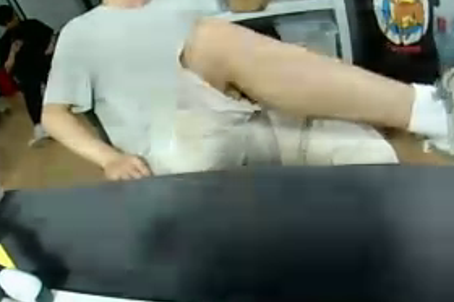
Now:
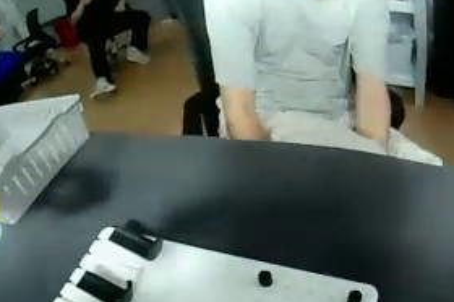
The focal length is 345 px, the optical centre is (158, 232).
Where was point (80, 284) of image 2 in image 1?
out of view
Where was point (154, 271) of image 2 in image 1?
out of view
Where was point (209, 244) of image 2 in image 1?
[96, 289]
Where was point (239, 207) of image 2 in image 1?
[123, 248]
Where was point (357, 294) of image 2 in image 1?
out of view
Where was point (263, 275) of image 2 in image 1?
out of view
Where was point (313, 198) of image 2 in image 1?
[193, 228]
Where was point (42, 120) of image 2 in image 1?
out of view
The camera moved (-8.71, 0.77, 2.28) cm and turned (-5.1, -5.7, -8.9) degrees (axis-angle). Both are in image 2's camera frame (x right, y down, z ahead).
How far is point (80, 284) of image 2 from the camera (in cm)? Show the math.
Same point in image 1: out of view, so can't triangulate
Depth by eye ~ 32.6 cm
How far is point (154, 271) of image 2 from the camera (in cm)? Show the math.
Same point in image 1: out of view, so can't triangulate
Depth by eye ~ 33.6 cm
